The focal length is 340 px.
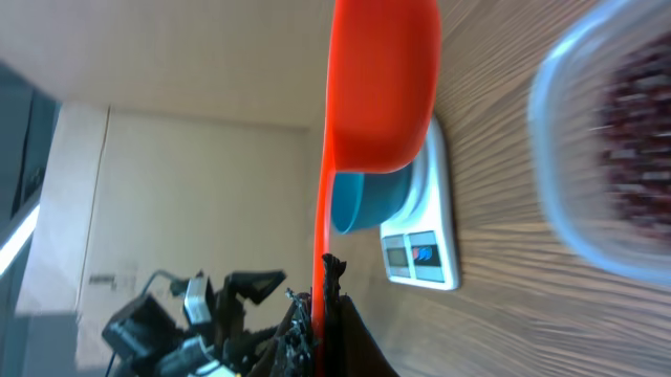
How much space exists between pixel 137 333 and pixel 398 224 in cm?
36.2

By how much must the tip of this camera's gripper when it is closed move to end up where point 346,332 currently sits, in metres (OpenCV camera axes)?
(0.003, -0.005, -0.026)

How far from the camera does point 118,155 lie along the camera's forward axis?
1053 millimetres

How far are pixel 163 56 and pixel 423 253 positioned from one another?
68.2 cm

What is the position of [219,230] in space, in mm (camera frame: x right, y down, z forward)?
(-368, 143, 1104)

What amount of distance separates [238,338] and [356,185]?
247mm

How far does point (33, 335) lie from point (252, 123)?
96.6 centimetres

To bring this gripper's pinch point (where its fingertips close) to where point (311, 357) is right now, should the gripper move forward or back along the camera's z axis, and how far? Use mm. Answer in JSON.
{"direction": "back", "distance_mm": 34}

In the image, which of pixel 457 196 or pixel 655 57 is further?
pixel 457 196

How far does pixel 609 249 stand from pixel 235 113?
1.038 metres

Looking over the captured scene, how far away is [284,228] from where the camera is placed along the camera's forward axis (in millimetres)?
1159

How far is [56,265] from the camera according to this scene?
106.2cm

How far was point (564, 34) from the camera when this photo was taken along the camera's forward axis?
0.240m

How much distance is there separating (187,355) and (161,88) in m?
0.700

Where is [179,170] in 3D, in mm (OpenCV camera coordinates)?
(-488, -53, 1082)

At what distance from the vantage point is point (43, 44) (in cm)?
68.8

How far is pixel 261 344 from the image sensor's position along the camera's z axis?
0.418 metres

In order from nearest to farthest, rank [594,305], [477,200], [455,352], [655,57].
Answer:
[655,57]
[594,305]
[477,200]
[455,352]

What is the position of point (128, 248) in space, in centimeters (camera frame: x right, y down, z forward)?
(-64.1, 19.4, 105.9)

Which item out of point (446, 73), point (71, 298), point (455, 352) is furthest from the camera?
point (71, 298)

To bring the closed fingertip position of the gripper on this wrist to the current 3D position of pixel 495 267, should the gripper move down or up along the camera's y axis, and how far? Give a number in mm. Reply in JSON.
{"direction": "down", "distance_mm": 37}

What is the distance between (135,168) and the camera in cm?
106.2

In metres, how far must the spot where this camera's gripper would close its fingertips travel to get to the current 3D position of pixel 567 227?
0.125

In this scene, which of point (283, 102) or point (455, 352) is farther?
point (283, 102)

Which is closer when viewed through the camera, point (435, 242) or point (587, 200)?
point (587, 200)

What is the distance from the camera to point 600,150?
16.8cm

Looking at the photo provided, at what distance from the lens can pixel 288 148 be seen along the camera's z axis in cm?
117.0
